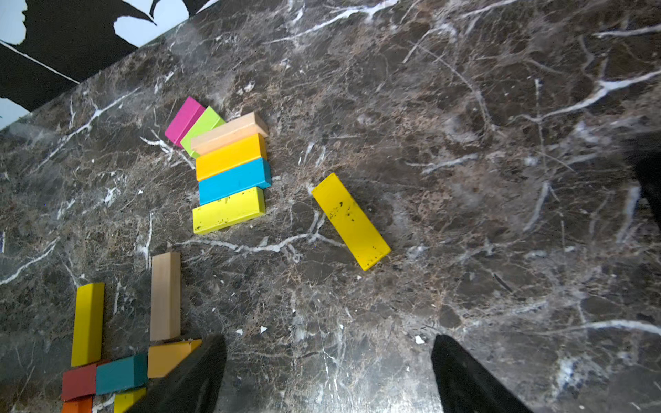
Which object, the spot at pixel <261, 286> or the spot at pixel <428, 208>, has more distance to the camera?
1. the spot at pixel <261, 286> 2. the spot at pixel <428, 208>
1. the spot at pixel <261, 286>
camera to the spot at pixel <452, 48> distance pls
1. 75 mm 2. 236 mm 3. 42 mm 4. 133 mm
2. 236 mm
The spot at pixel <188, 75> and the spot at pixel <307, 292>: which of them is farther from the lens?
1. the spot at pixel <188, 75> 2. the spot at pixel <307, 292>
1. the spot at pixel <188, 75>
Looking from the camera, how much further away is the spot at pixel <317, 372> than the spot at pixel <549, 266>?
1. 17 mm 2. 34 mm 3. 69 mm
2. 34 mm
